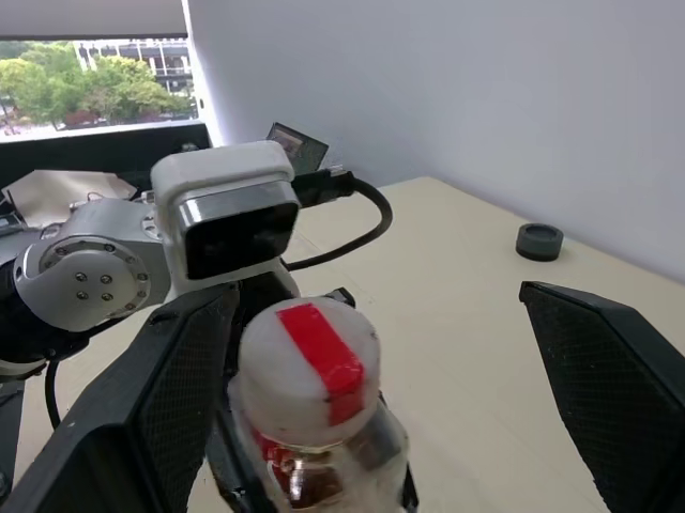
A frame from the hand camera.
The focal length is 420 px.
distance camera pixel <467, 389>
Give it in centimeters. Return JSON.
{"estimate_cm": 42.1}

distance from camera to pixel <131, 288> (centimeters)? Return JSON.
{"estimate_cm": 22.6}

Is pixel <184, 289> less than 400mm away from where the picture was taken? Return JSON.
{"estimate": true}

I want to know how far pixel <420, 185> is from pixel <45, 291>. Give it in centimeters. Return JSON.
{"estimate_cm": 76.6}

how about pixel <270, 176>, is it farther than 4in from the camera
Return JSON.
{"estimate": true}

